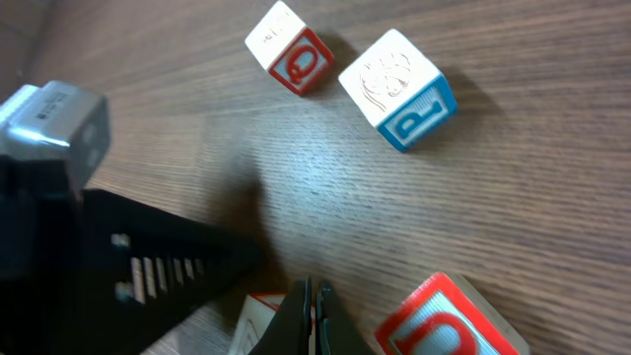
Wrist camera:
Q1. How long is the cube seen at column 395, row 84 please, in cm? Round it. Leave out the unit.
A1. 4

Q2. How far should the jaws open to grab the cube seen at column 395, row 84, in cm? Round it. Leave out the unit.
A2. 3

